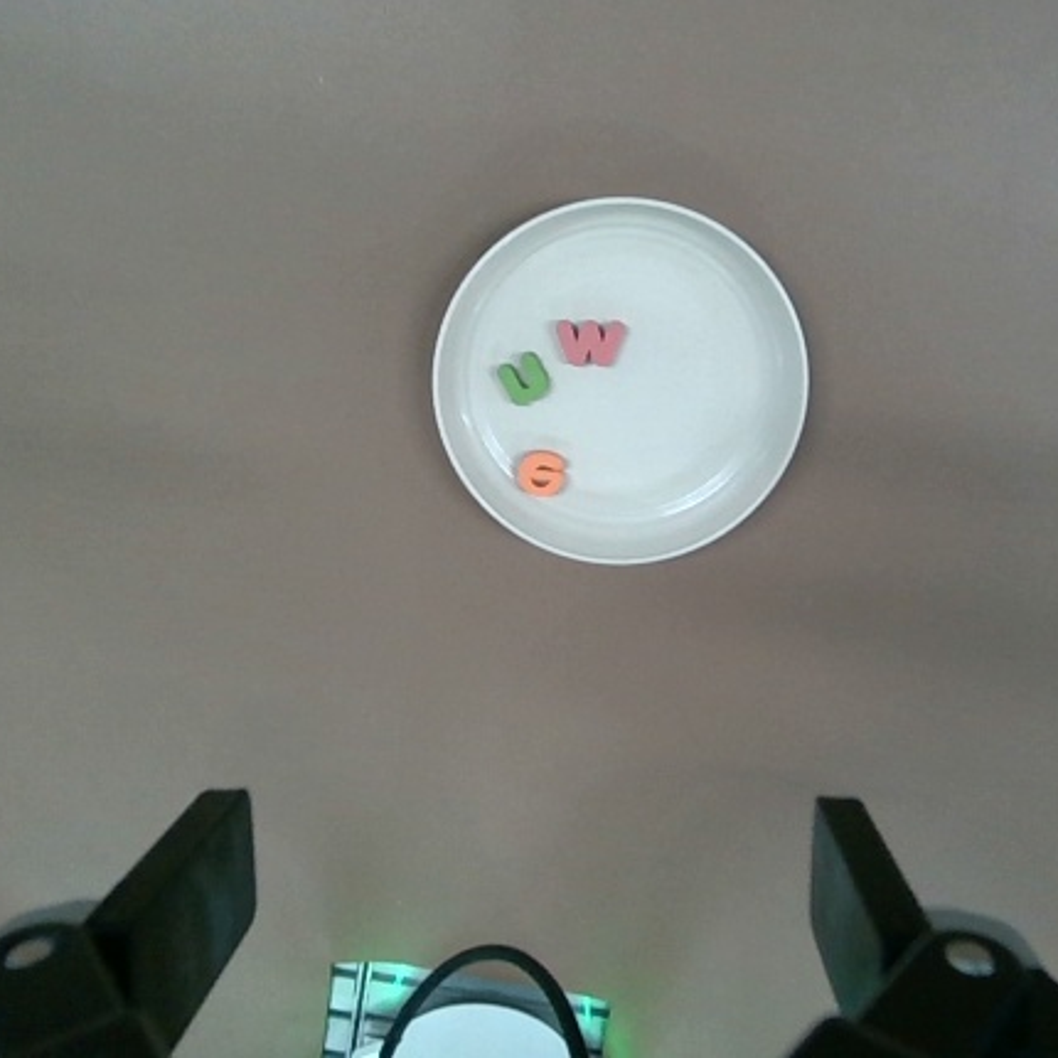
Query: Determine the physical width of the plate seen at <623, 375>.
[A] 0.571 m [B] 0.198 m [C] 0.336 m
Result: B
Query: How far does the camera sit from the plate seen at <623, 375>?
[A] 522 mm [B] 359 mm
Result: A
